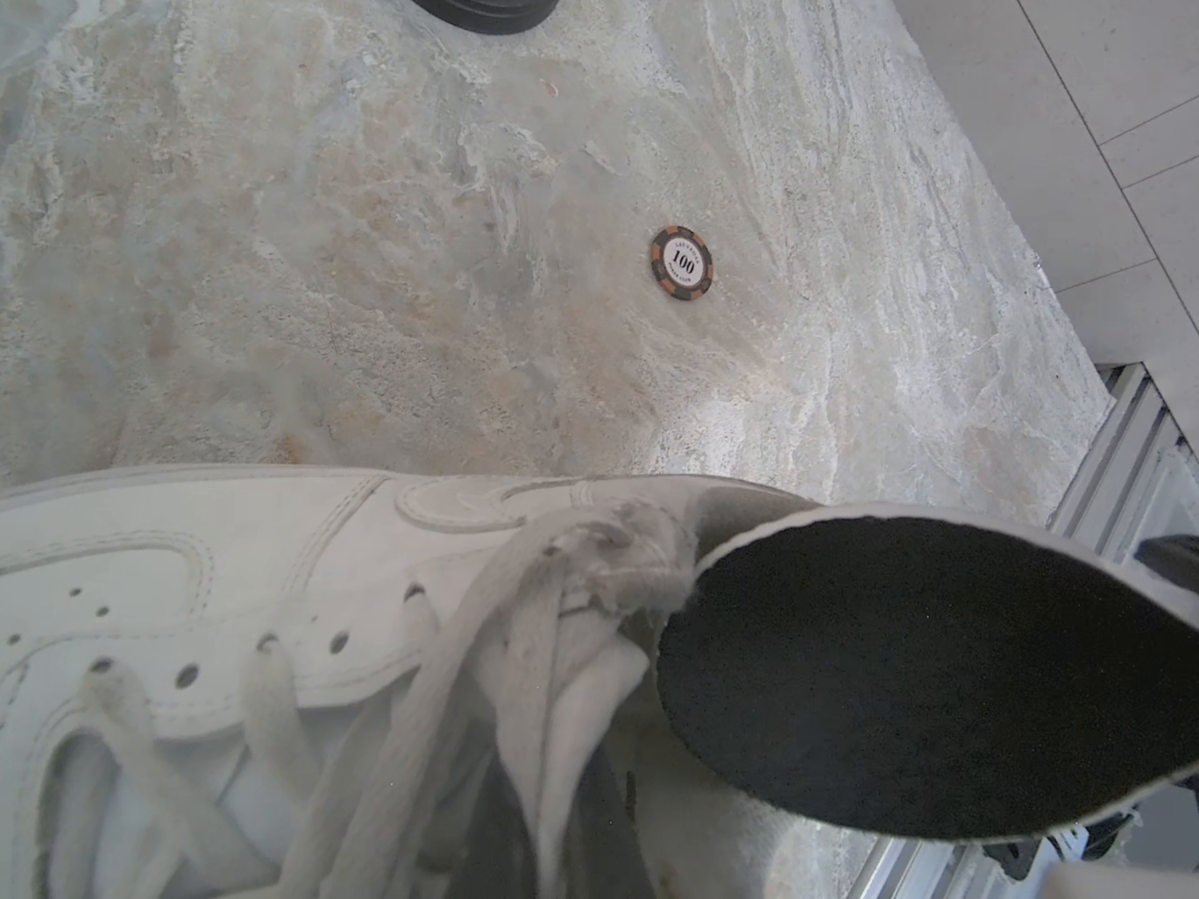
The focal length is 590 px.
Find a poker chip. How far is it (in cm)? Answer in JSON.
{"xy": [679, 254], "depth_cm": 32.2}
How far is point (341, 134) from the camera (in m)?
0.254
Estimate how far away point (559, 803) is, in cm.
7.1
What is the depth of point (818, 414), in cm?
34.3
